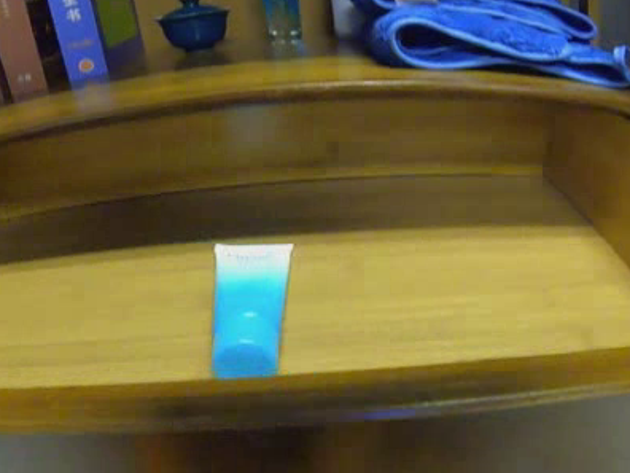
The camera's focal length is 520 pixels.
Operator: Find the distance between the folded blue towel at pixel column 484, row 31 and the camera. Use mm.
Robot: 293
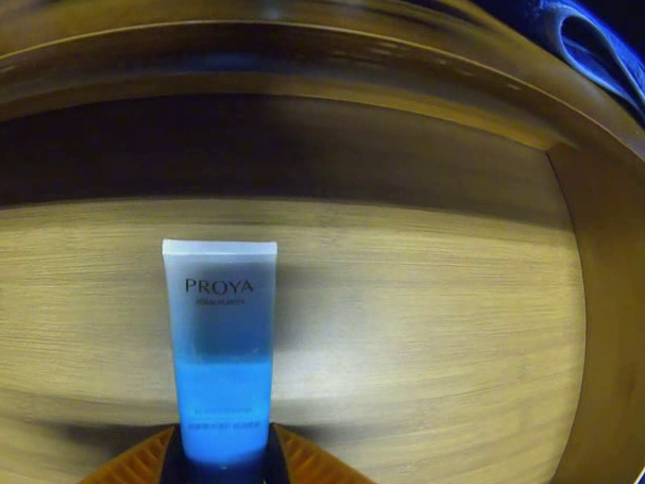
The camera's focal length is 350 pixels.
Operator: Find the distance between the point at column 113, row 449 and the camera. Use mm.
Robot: 109
